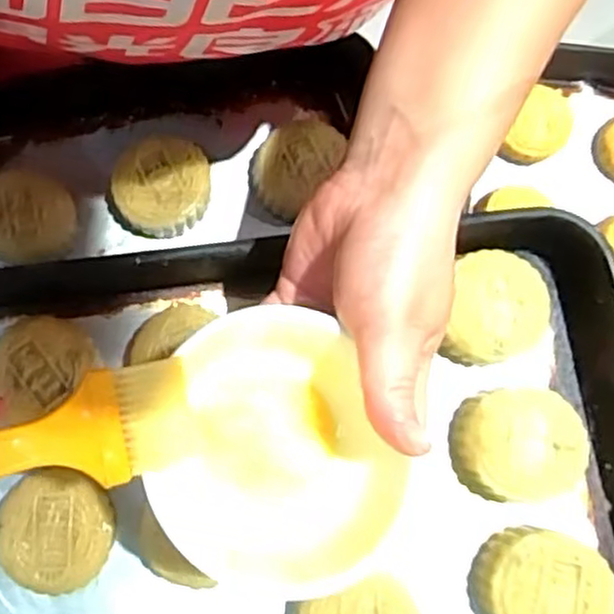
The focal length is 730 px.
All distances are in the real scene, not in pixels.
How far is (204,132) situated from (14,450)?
0.952 ft

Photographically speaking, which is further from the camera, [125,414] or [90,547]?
[90,547]

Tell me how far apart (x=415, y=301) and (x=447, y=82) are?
0.092 metres

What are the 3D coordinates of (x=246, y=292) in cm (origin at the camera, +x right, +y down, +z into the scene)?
(-3.7, -0.9, 41.6)

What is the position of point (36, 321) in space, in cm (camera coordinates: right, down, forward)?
(-14.8, 0.8, 37.7)

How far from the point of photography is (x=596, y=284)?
44.2 cm

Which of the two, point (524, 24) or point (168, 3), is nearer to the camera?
point (168, 3)

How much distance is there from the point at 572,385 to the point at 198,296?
218mm

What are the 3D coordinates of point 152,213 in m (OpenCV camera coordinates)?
(-0.097, -0.059, 0.438)

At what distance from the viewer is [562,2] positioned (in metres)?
0.328

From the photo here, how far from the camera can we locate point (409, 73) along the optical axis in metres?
0.316

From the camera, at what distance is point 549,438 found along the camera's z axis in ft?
1.401

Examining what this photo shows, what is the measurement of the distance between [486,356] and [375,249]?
0.161 m

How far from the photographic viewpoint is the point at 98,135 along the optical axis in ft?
1.522

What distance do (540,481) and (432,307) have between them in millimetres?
166

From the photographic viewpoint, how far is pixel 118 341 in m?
0.405

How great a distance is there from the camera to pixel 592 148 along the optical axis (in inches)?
28.16

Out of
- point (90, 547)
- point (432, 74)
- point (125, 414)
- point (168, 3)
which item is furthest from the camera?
point (90, 547)

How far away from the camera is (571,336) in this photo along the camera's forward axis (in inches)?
18.06

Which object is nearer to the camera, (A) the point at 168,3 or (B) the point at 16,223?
(A) the point at 168,3

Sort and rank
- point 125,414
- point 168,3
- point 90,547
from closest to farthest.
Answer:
1. point 168,3
2. point 125,414
3. point 90,547

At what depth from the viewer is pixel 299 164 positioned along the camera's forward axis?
461mm

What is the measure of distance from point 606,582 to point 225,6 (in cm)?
34.3
